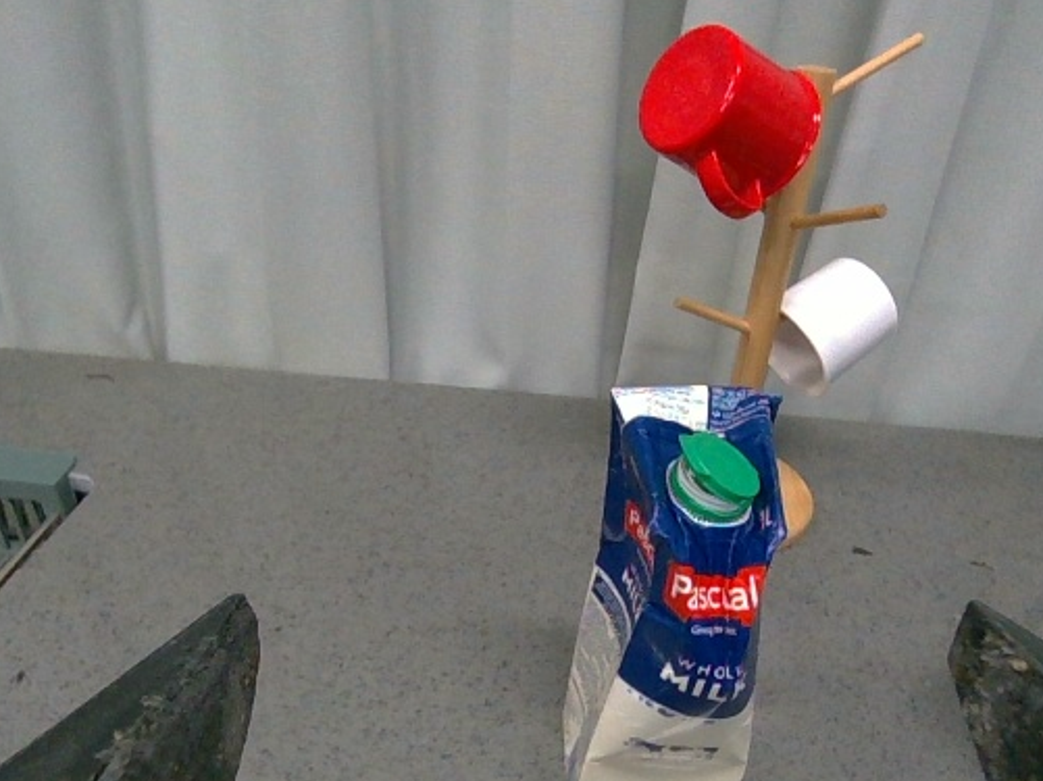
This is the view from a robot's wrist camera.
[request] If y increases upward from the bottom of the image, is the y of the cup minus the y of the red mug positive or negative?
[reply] negative
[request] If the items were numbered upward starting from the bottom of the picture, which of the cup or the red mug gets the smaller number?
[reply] the cup
